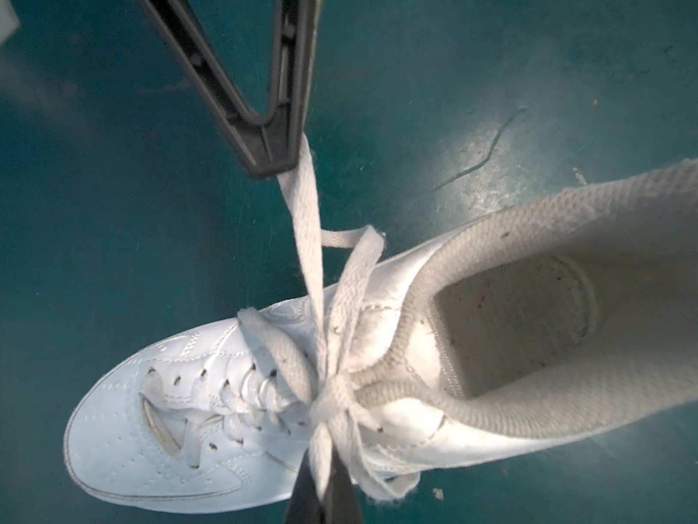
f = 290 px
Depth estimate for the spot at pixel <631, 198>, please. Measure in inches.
3.7 in
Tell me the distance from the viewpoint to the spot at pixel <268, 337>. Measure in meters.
0.100 m
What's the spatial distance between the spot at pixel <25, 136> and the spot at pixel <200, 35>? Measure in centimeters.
26.8 cm
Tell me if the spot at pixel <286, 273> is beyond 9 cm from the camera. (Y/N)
Y
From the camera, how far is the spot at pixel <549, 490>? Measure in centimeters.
16.7 cm
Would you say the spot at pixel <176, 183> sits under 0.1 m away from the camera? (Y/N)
N
